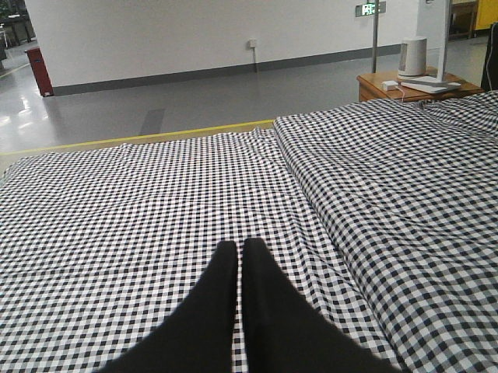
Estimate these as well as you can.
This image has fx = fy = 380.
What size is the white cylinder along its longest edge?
0.18 meters
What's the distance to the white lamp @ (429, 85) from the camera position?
1.71 meters
